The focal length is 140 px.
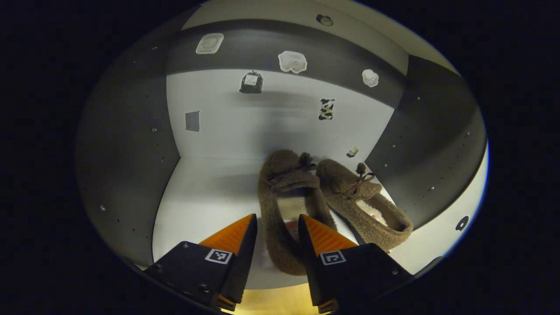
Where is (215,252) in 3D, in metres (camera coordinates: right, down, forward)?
(-0.041, 0.066, 0.063)

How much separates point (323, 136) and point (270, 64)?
7.22 inches

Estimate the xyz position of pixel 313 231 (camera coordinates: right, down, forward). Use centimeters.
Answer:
(3.0, 7.1, 10.5)

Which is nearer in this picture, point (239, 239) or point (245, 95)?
point (239, 239)

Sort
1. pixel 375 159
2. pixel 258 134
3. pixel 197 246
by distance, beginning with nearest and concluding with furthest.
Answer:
pixel 197 246 < pixel 258 134 < pixel 375 159

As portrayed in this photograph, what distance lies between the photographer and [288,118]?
23.1 cm

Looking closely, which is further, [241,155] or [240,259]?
[241,155]

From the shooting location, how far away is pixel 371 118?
0.25 m

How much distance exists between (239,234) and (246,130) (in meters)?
0.19

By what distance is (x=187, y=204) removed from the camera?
0.570ft

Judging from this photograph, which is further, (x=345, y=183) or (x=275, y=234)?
(x=345, y=183)

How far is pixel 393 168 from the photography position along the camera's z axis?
25.1cm

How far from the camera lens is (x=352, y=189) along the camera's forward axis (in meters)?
0.17

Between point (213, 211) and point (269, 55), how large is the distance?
0.888 feet

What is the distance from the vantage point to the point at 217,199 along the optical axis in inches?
7.72

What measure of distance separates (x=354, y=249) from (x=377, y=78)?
302 millimetres

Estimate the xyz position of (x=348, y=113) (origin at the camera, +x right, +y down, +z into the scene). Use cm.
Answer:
(13.2, -10.3, 23.4)

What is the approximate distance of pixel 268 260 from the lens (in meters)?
0.13

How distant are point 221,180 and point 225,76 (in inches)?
7.61

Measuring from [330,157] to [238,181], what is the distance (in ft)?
0.71

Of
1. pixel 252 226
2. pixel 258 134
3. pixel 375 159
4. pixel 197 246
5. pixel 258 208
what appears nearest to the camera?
pixel 197 246

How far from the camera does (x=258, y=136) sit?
249 millimetres

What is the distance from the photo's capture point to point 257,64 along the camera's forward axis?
15.3cm
